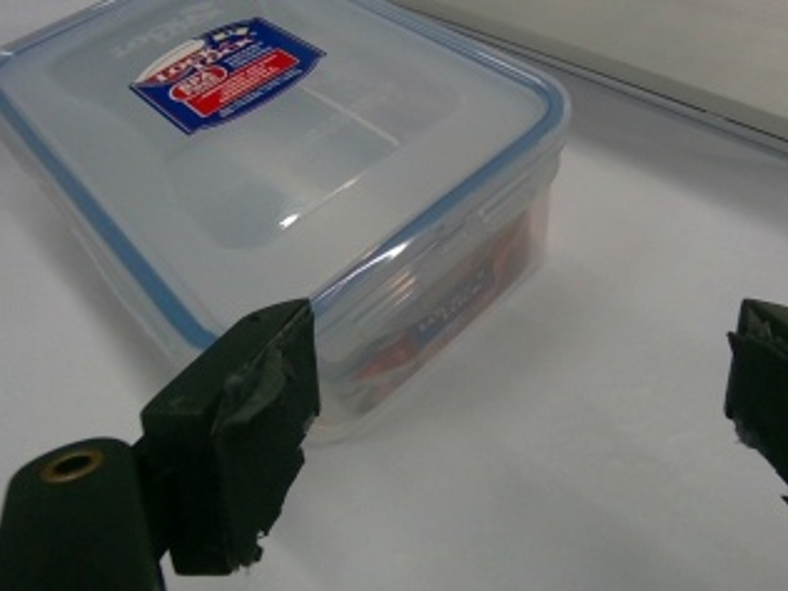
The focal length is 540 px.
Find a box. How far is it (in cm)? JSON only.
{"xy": [283, 148], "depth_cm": 15.2}
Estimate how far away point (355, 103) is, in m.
0.16
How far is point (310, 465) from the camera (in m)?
0.17
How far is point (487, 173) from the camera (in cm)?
14.3
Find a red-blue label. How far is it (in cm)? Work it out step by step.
Pixel: (225, 71)
Edge pixels: (155, 107), (296, 37)
Size in pixels = √((296 − 155)² + (107 − 37)²) = 157 px
Physical size ≈ 5.1 cm
Depth = focal length × physical size / size in pixels = 540 × 5.1 / 157 = 17.5 cm
